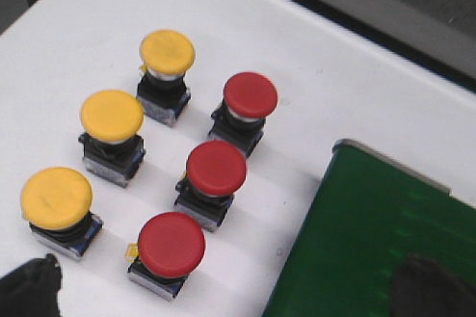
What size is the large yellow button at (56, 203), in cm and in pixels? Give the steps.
Real span ~ 3.7 cm
Endpoints: (56, 167), (56, 229)
Span in pixels = 229 - 167 = 62 px
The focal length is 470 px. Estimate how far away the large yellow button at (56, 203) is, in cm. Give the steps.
Depth = focal length * real span / span in pixels = 470 * 3.7 / 62 = 28.0 cm
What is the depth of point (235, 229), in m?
0.355
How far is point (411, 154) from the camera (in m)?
0.415
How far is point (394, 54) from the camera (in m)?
0.465
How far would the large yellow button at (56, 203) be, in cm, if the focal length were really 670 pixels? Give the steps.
Depth = focal length * real span / span in pixels = 670 * 3.7 / 62 = 40.0 cm
